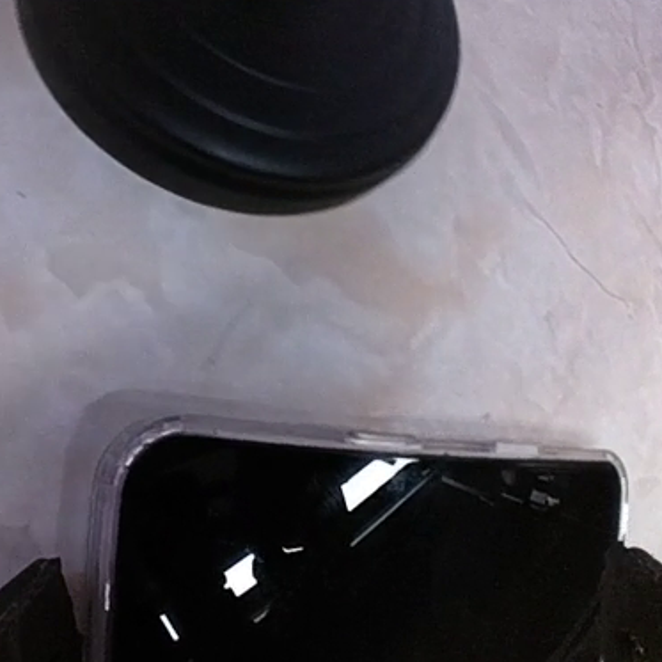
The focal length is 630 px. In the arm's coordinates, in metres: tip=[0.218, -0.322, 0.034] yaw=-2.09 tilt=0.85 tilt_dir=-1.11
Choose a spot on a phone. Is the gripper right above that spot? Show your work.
Phone: at (279, 568)
Spot straight below the gripper: (284, 575)
Error right in the picture ~ -0.001 m
Error up in the picture ~ 0.002 m
Picture right, in the arm's axes = (cos(yaw), sin(yaw)) = (cos(-2.09), sin(-2.09)) = (-0.496, -0.868)
Picture up, in the arm's axes = (-sin(yaw), cos(yaw)) = (0.868, -0.496)
Move = error right * picture right + error up * picture up = -0.001 * (-0.496, -0.868) + 0.002 * (0.868, -0.496) = (0.002, 0.000) m
Target = tip + move = (0.218, -0.322) + (0.002, 0.000) = (0.220, -0.322) m
Distance to move = sqrt(0.002**2 + 0.000**2) = 0.002 m
Lined up (within 0.02 m)? 0.002 < 0.02, so yes
